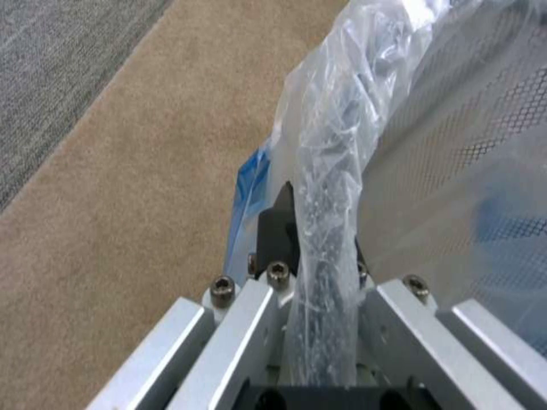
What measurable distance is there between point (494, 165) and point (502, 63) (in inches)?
2.10

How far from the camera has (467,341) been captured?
0.076 meters

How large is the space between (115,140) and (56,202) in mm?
102

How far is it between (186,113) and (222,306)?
42.7 centimetres

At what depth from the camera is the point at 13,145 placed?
0.392 metres

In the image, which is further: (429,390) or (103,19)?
(103,19)

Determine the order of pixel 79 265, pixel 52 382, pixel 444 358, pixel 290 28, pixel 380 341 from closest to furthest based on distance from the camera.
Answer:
pixel 444 358, pixel 380 341, pixel 52 382, pixel 79 265, pixel 290 28

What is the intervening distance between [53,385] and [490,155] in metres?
0.459

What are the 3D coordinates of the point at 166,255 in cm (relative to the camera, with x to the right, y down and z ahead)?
(-15.4, 5.1, 39.0)

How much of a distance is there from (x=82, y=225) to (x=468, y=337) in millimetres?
434

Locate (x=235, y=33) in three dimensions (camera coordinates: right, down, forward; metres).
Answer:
(-0.081, -0.264, 0.559)

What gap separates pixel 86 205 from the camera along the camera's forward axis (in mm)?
382

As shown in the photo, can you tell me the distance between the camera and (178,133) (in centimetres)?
45.6

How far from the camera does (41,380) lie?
0.310 metres

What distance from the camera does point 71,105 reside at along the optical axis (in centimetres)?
43.3

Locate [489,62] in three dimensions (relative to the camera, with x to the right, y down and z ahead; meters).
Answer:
(0.131, -0.067, 0.169)

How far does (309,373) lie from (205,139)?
414 millimetres

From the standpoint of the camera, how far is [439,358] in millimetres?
66

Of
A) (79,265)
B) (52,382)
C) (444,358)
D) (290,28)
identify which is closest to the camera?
(444,358)

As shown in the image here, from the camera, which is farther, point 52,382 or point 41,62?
point 41,62

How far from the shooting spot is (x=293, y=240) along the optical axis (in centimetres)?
11.5

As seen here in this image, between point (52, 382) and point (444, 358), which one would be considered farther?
point (52, 382)

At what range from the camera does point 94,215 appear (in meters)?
0.381
